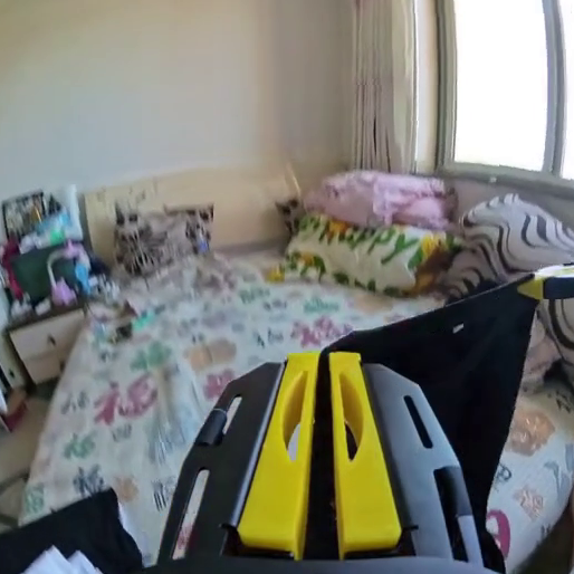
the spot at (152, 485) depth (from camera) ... 0.69 m
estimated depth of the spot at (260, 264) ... 2.32 m
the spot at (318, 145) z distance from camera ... 2.80 m
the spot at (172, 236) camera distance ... 2.28 m
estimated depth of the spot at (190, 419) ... 0.91 m
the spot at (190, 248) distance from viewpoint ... 2.33 m
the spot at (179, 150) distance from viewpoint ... 2.46 m
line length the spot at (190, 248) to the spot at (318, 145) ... 1.50 m
